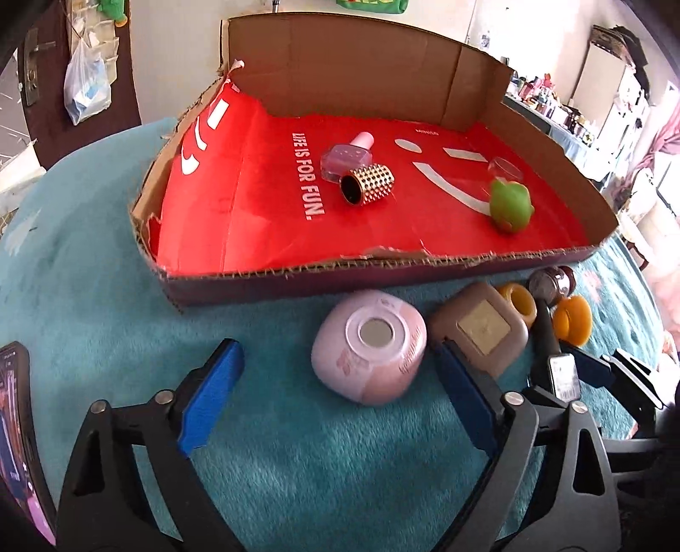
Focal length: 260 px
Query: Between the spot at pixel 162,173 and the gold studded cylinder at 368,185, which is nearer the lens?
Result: Out of the gold studded cylinder at 368,185 and the spot at pixel 162,173, closest to the camera is the spot at pixel 162,173.
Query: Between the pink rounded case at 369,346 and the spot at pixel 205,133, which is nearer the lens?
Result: Out of the spot at pixel 205,133 and the pink rounded case at 369,346, closest to the camera is the pink rounded case at 369,346.
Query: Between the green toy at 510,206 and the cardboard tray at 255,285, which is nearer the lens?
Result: Out of the cardboard tray at 255,285 and the green toy at 510,206, closest to the camera is the cardboard tray.
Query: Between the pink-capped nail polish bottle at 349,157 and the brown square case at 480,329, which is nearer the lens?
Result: Out of the brown square case at 480,329 and the pink-capped nail polish bottle at 349,157, closest to the camera is the brown square case.
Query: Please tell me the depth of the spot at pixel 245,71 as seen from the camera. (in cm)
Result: The spot at pixel 245,71 appears at a camera distance of 21.9 centimeters.
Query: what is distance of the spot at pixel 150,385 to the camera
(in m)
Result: The spot at pixel 150,385 appears at a camera distance of 0.094 meters.
